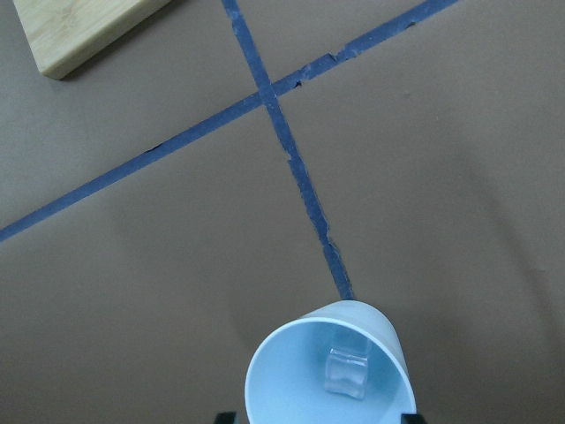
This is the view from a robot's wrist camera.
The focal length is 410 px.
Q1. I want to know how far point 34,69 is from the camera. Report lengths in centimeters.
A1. 33.6 centimeters

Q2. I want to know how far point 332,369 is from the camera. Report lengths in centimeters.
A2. 25.1 centimeters

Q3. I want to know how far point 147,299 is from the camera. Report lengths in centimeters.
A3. 30.5 centimeters

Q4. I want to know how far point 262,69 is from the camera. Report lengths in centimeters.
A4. 27.4 centimeters

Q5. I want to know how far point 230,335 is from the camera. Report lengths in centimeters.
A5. 28.5 centimeters

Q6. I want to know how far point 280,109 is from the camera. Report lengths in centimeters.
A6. 27.1 centimeters

